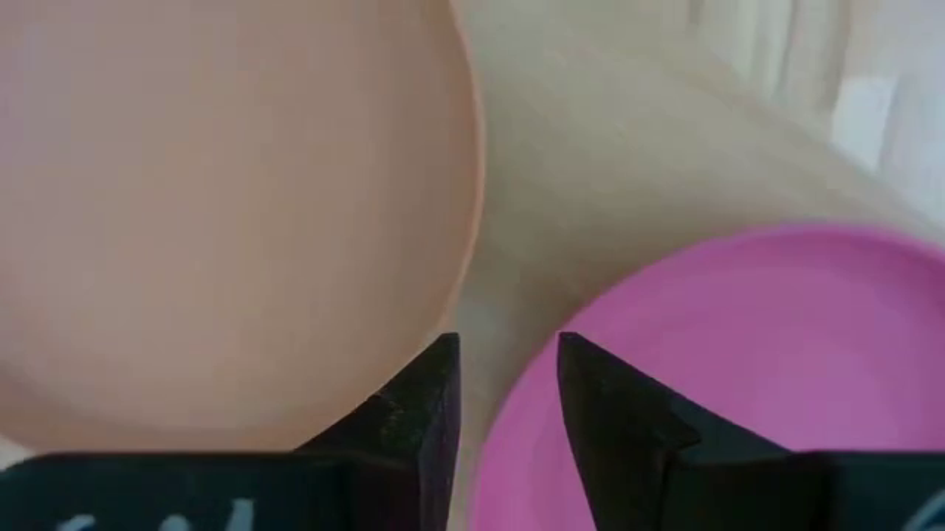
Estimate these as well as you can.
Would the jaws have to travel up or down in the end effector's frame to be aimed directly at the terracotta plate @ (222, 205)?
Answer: Move the gripper up.
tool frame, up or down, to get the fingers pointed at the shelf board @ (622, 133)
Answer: To aim directly at the shelf board @ (622, 133), the end effector must shift, in its own frame, up.
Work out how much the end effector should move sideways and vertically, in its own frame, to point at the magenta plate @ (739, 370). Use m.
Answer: Go 0.086 m to the right and 0.039 m down.
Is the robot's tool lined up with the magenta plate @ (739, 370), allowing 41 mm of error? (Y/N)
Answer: N
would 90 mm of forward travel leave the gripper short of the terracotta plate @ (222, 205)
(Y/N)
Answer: N
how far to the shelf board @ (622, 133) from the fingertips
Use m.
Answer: 0.084 m away.
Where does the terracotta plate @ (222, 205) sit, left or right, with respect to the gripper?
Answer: I'm going with left.
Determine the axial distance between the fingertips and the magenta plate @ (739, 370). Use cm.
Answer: The magenta plate @ (739, 370): 5.1 cm.
